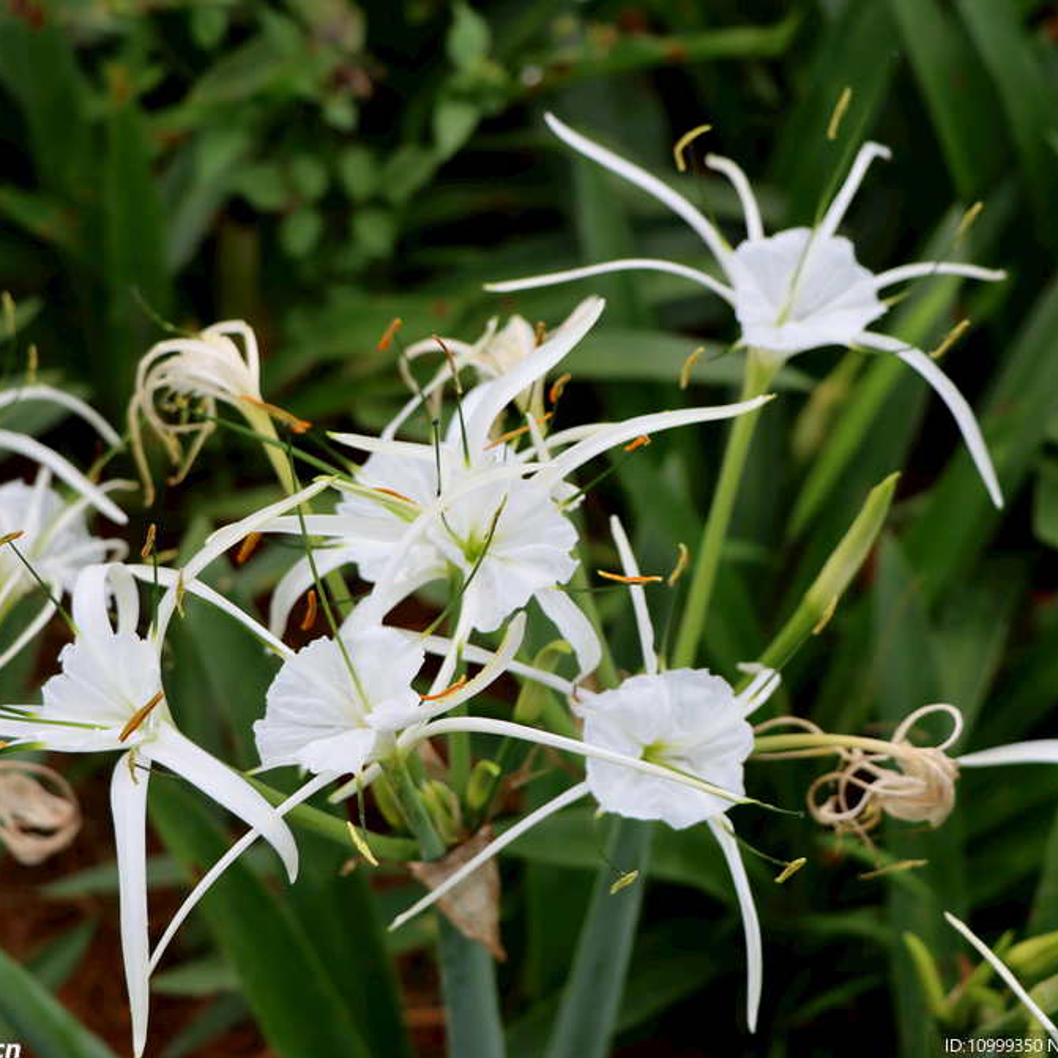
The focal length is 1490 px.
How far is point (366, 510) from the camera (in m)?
0.399
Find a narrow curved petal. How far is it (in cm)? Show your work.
Position in the image: (568, 748)
Opposite edges: (401, 738), (749, 800)
Size in pixels = √((749 − 401)² + (800 − 738)²) = 353 px
Actual size ≈ 8.5 cm
Depth = focal length × actual size / size in pixels = 1490 × 8.5 / 353 = 35.9 cm
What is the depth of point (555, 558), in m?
0.374
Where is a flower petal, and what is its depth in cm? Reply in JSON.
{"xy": [133, 886], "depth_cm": 35.7}
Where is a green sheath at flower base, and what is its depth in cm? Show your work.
Position in the image: (833, 574)
Opposite edges: (771, 667), (897, 473)
Size in pixels = √((897 − 771)² + (667 − 473)²) = 231 px
Actual size ≈ 6.7 cm
Depth = focal length × actual size / size in pixels = 1490 × 6.7 / 231 = 43.2 cm
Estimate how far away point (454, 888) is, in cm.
42.4
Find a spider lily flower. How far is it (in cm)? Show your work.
Position in the image: (790, 278)
Opposite edges: (549, 123), (1000, 491)
Size in pixels = √((1000 − 549)² + (491 − 123)²) = 582 px
Actual size ≈ 17.8 cm
Depth = focal length × actual size / size in pixels = 1490 × 17.8 / 582 = 45.6 cm
